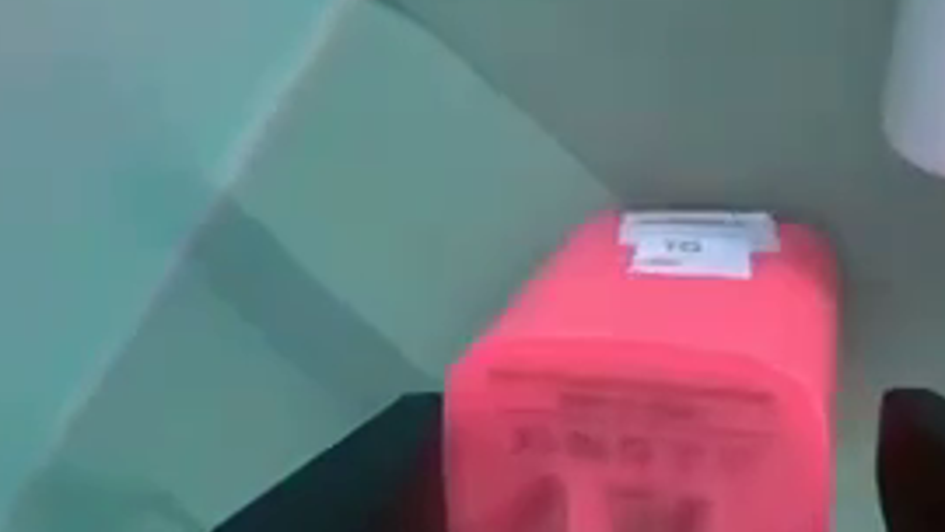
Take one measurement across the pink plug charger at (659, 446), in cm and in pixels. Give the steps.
Actual span ≈ 3.2 cm
Endpoints: (445, 438), (830, 453)
Span in pixels = sqrt((830 - 445)^2 + (453 - 438)^2) = 385 px
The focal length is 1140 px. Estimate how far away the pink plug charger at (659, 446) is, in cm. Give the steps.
Depth = focal length * actual span / span in pixels = 1140 * 3.2 / 385 = 9.5 cm
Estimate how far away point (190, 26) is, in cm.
14.1
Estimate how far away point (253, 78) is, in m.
0.14
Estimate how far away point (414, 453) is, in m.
0.09
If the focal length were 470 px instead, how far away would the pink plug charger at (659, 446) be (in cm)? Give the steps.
Depth = focal length * actual span / span in pixels = 470 * 3.2 / 385 = 3.9 cm
